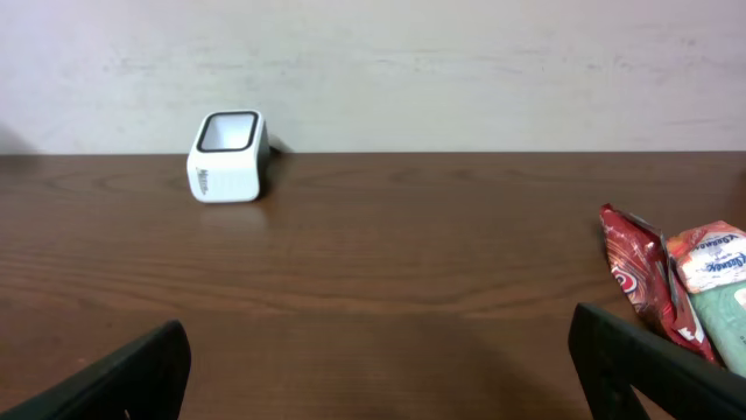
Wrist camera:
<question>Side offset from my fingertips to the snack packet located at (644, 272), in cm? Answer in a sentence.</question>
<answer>To be in line with the snack packet located at (644, 272), the fingertips should slide 24.1 cm to the right.</answer>
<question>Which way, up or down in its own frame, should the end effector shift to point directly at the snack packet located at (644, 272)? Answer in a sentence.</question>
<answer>For pointing at the snack packet located at (644, 272), the required vertical shift in the end effector's frame is down.</answer>
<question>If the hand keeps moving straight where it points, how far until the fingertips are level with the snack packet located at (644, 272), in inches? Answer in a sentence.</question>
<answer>Ignoring sideways offset, the snack packet located at (644, 272) is ahead of the fingertips along the tool axis by 8.2 in.</answer>
